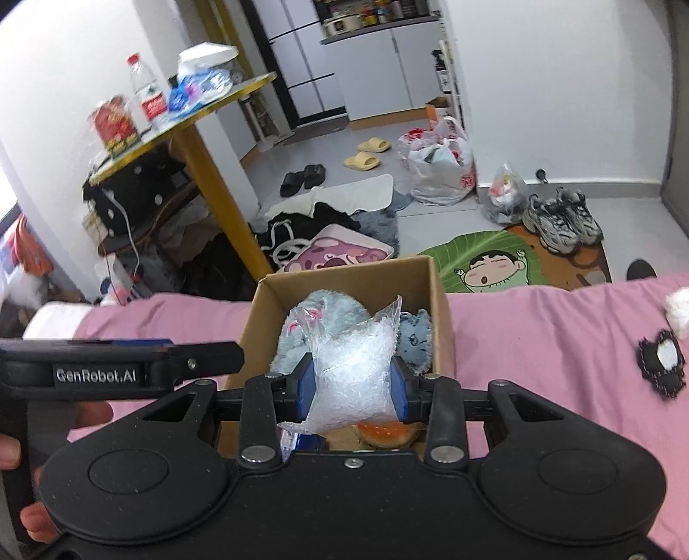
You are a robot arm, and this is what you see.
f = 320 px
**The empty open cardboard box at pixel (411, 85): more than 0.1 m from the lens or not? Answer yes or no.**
Empty open cardboard box not visible

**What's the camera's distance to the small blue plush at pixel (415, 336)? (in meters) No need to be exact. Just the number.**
0.25

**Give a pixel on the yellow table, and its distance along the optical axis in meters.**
(193, 116), 0.49 m

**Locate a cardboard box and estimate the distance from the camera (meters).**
(254, 332), 0.26 m

